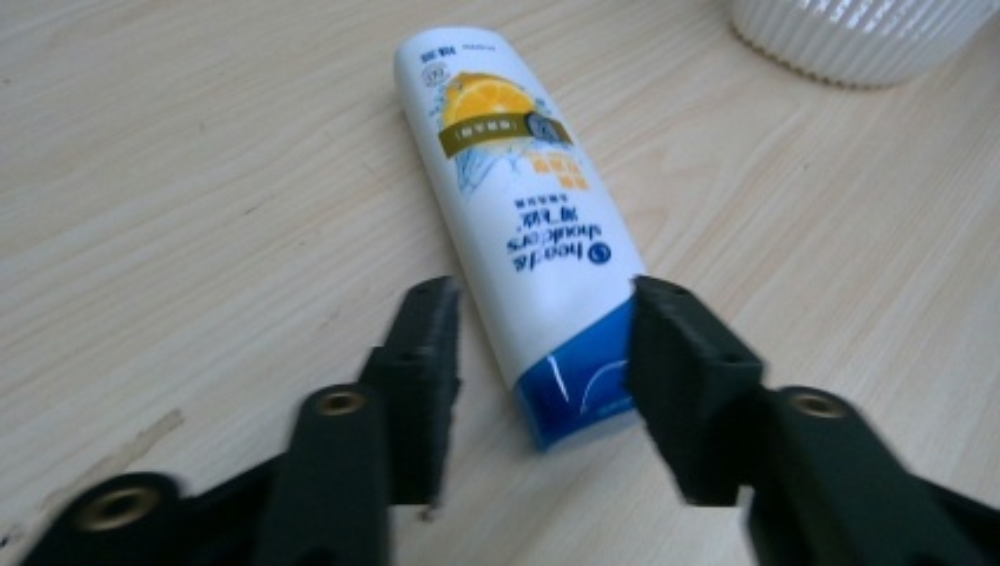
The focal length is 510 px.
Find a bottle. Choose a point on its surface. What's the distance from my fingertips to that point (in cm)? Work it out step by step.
Where the fingertips would meet: at (543, 317), depth ≈ 11.4 cm
Bottle: at (550, 258), depth ≈ 15.4 cm
Ahead = object depth − fingertip depth = 15.4 − 11.4 = 4.0 cm
Right of the fingertips ≈ 0.6 cm
Down from the fingertips ≈ -1.5 cm
Straight-line distance = √(ahead² + right² + down²) = √(4.0² + 0.6² + (-1.5)²) = 4.3 cm
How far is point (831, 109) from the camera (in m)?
0.26
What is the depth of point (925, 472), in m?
0.17
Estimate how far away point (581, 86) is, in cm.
25.2
